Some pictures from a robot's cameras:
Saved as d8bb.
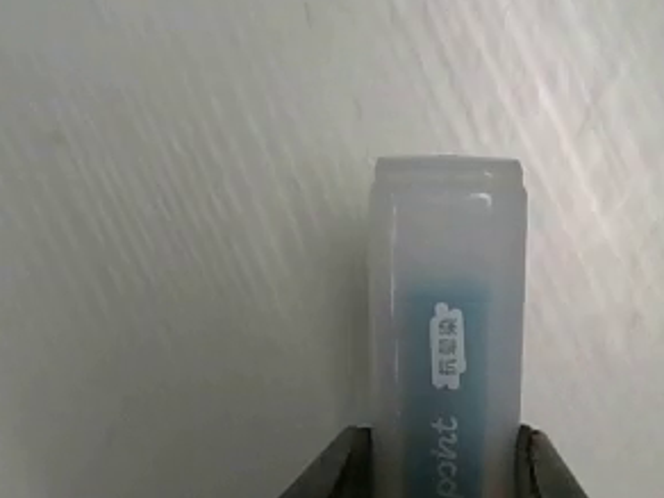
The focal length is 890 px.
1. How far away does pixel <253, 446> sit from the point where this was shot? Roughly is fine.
210 mm
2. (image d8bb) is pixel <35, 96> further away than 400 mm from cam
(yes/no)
No
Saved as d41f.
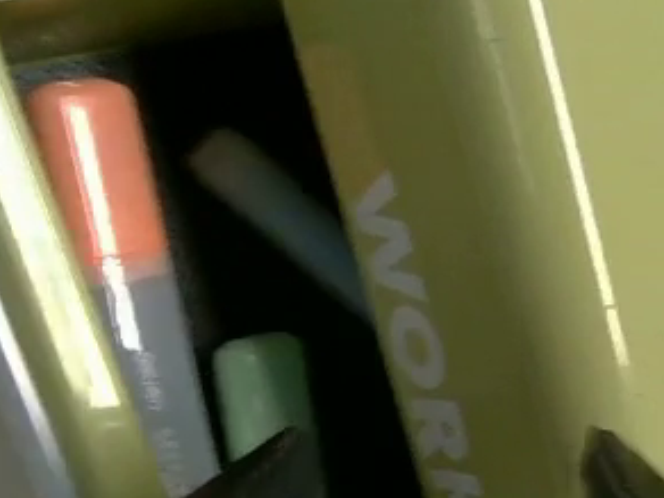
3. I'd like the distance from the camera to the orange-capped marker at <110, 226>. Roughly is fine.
209 mm
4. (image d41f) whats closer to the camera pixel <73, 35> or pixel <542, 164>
Pixel <542, 164>
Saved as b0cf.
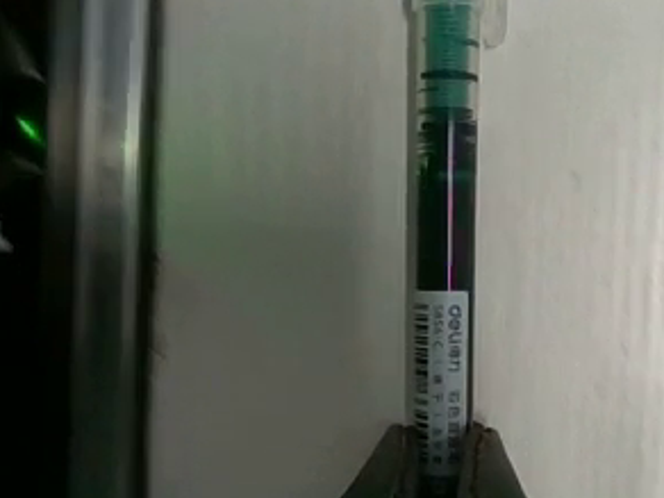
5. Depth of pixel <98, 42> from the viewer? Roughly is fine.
152 mm
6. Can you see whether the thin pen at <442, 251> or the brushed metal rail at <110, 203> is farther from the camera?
The brushed metal rail
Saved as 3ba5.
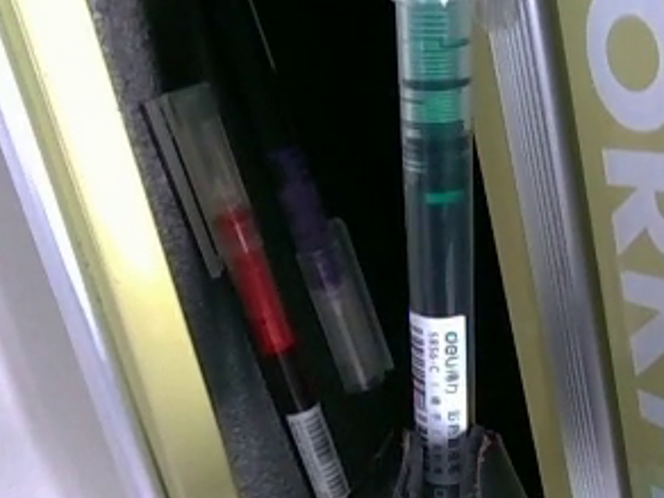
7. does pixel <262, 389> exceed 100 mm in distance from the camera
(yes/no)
Yes
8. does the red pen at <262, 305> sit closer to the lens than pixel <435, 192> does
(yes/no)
No
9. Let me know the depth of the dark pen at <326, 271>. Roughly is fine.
228 mm
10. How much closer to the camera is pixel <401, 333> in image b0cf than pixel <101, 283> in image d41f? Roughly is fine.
62 mm
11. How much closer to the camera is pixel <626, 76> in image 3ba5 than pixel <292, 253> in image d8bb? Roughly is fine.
107 mm
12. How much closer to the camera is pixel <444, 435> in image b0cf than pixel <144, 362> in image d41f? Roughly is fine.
82 mm
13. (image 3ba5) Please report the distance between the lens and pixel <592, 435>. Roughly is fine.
135 mm
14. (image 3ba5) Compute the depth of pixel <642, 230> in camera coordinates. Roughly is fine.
107 mm
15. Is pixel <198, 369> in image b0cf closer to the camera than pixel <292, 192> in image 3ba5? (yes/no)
Yes
